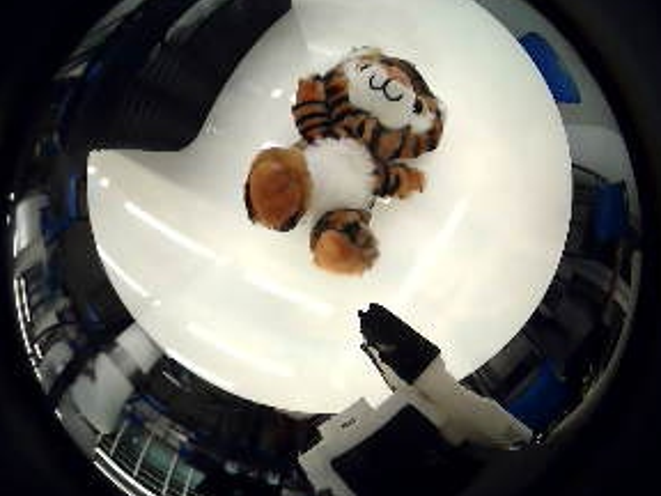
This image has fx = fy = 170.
**Could you check if the surface at column 366, row 400 is closer to the camera than 19 centimetres?
a) Yes
b) No**
b) No

**am i right that the surface at column 244, row 221 is further from camera than the surface at column 322, row 205
a) No
b) Yes**
b) Yes

**Can you estimate how far the surface at column 366, row 400 is from the surface at column 350, row 301?
a) 23.0 centimetres
b) 13.3 centimetres
c) 39.8 centimetres**
a) 23.0 centimetres

